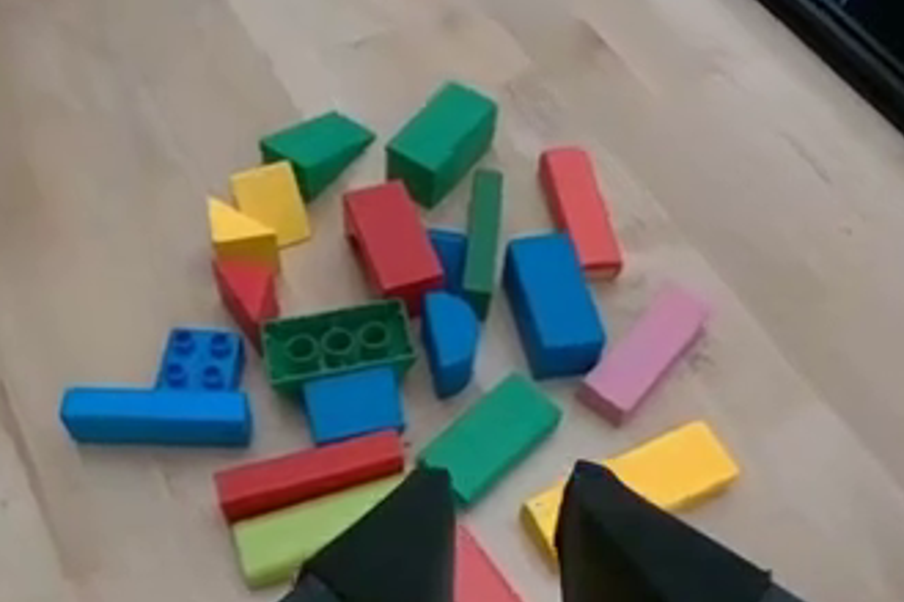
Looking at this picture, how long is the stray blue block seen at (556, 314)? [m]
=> approximately 0.067 m
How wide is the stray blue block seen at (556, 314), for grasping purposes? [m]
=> approximately 0.034 m
